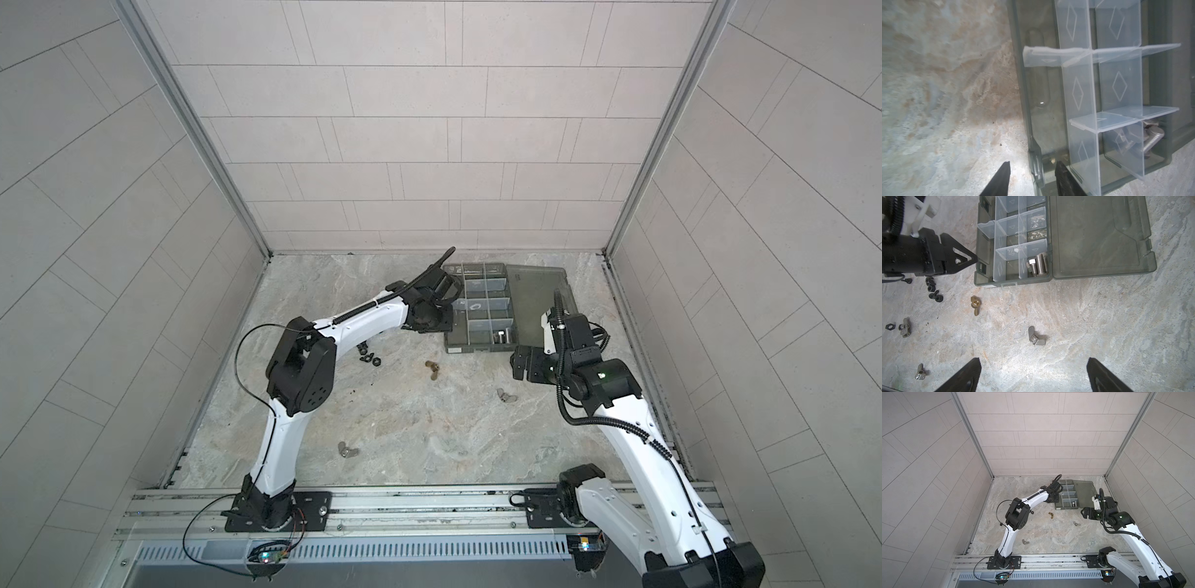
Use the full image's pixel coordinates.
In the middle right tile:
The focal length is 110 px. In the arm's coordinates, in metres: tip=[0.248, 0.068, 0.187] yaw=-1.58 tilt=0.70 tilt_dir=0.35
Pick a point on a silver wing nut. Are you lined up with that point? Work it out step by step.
Silver wing nut: at (1034, 338)
Where the gripper would land if lowered straight down: (1053, 336)
Gap right in the image ≈ -0.042 m
Gap up in the image ≈ -0.003 m
Image right, in the arm's axes = (cos(yaw), sin(yaw)) = (cos(-1.58), sin(-1.58)) = (-0.009, -1.000)
Image up, in the arm's axes = (-sin(yaw), cos(yaw)) = (1.000, -0.009)
Move = gap right × image right + gap up × image up = -0.042 × (-0.009, -1.000) + (-0.003) × (1.000, -0.009) = (-0.003, 0.042) m
Goal = tip + move = (0.248, 0.068) + (-0.003, 0.042) = (0.245, 0.110) m
Length of the move = √((-0.003)² + 0.042²) = 0.042 m
Lined up (within 0.02 m)? 0.042 ≥ 0.02, so no
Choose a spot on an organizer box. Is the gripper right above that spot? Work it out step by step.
Organizer box: at (1014, 282)
Where the gripper would land if lowered straight down: (1053, 336)
Gap right in the image ≈ -0.080 m
Gap up in the image ≈ 0.117 m
Image right, in the arm's axes = (cos(yaw), sin(yaw)) = (cos(-1.58), sin(-1.58)) = (-0.009, -1.000)
Image up, in the arm's axes = (-sin(yaw), cos(yaw)) = (1.000, -0.009)
Move = gap right × image right + gap up × image up = -0.080 × (-0.009, -1.000) + 0.117 × (1.000, -0.009) = (0.118, 0.079) m
Goal = tip + move = (0.248, 0.068) + (0.118, 0.079) = (0.366, 0.147) m
Length of the move = √(0.118² + 0.079²) = 0.142 m
Lined up (within 0.02 m)? 0.142 ≥ 0.02, so no
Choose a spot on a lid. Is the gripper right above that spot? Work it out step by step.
Lid: at (1102, 238)
Where the gripper would land if lowered straight down: (1053, 336)
Gap right in the image ≈ 0.123 m
Gap up in the image ≈ 0.211 m
Image right, in the arm's axes = (cos(yaw), sin(yaw)) = (cos(-1.58), sin(-1.58)) = (-0.009, -1.000)
Image up, in the arm's axes = (-sin(yaw), cos(yaw)) = (1.000, -0.009)
Move = gap right × image right + gap up × image up = 0.123 × (-0.009, -1.000) + 0.211 × (1.000, -0.009) = (0.210, -0.125) m
Goal = tip + move = (0.248, 0.068) + (0.210, -0.125) = (0.458, -0.057) m
Length of the move = √(0.210² + (-0.125)²) = 0.244 m
Lined up (within 0.02 m)? 0.244 ≥ 0.02, so no
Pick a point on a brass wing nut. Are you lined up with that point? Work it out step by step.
Brass wing nut: at (975, 305)
Where the gripper would land if lowered straight down: (1053, 336)
Gap right in the image ≈ -0.214 m
Gap up in the image ≈ 0.077 m
Image right, in the arm's axes = (cos(yaw), sin(yaw)) = (cos(-1.58), sin(-1.58)) = (-0.009, -1.000)
Image up, in the arm's axes = (-sin(yaw), cos(yaw)) = (1.000, -0.009)
Move = gap right × image right + gap up × image up = -0.214 × (-0.009, -1.000) + 0.077 × (1.000, -0.009) = (0.079, 0.213) m
Goal = tip + move = (0.248, 0.068) + (0.079, 0.213) = (0.327, 0.281) m
Length of the move = √(0.079² + 0.213²) = 0.227 m
Lined up (within 0.02 m)? 0.227 ≥ 0.02, so no
